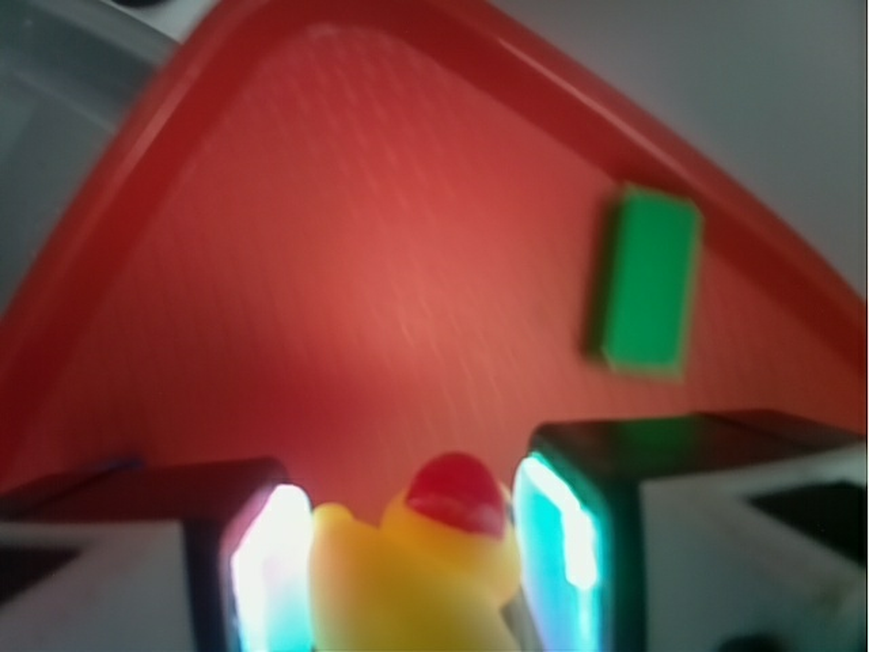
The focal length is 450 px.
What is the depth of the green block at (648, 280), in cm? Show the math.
Real span ~ 6.0 cm
Edges: (635, 371), (661, 193)
Apparent span = sqrt((661 - 635)**2 + (371 - 193)**2) = 180 px
Distance = focal length * real span / apparent span = 450 * 6.0 / 180 = 15.0 cm
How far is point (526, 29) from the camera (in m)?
0.136
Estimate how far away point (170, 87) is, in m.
0.121
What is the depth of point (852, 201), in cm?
17.4
